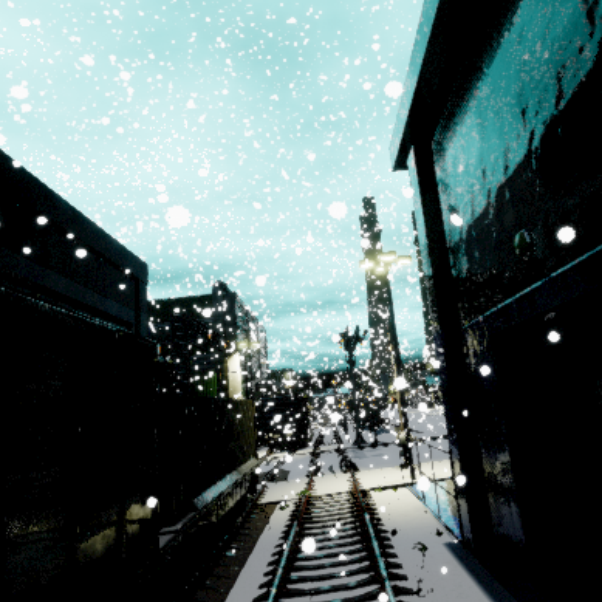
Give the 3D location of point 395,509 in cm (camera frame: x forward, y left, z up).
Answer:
(1652, -320, -697)

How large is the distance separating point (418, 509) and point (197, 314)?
35.3 m

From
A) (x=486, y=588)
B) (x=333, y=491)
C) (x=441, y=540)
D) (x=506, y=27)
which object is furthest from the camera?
(x=333, y=491)

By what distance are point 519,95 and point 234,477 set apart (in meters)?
14.1

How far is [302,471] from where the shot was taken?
29.9 metres

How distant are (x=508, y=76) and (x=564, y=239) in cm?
419

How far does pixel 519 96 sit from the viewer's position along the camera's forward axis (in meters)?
7.17

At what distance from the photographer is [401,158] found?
1346 cm

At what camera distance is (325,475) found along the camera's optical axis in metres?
25.7

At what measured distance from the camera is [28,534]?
5.28 meters

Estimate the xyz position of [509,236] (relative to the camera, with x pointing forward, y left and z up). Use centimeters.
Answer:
(809, -359, 111)

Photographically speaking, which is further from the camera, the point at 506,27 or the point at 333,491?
the point at 333,491

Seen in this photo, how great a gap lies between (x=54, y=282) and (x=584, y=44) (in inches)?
627

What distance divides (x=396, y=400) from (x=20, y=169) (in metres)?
18.9

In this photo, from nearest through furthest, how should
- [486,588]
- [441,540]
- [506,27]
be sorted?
[506,27]
[486,588]
[441,540]

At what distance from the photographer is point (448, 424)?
11922 mm

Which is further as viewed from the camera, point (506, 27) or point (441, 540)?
point (441, 540)

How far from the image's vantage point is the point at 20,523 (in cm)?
518

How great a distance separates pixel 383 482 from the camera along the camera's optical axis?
2151cm

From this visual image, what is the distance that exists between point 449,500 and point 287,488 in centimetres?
920

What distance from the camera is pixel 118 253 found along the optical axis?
2122 cm

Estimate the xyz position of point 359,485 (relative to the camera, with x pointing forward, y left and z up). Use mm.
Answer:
(21535, -2612, -7945)
